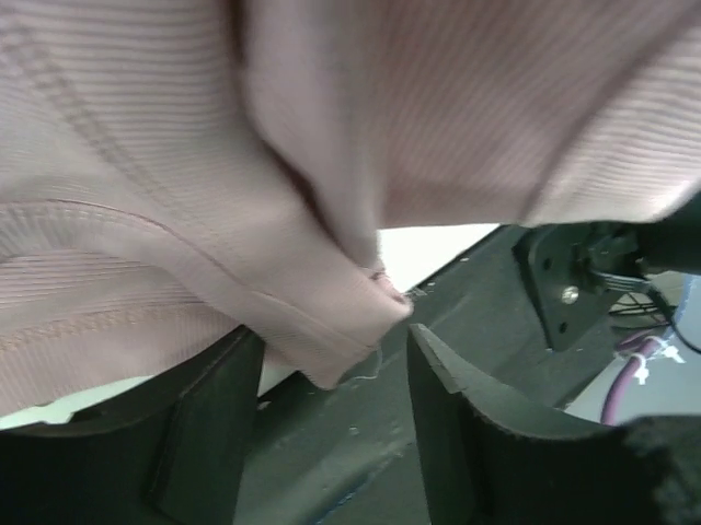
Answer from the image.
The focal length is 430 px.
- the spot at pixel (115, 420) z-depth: 3 inches
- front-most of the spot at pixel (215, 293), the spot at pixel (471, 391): the spot at pixel (471, 391)
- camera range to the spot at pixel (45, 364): 5 inches
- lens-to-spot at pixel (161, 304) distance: 5 inches
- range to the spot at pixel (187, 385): 4 inches
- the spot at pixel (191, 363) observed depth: 4 inches
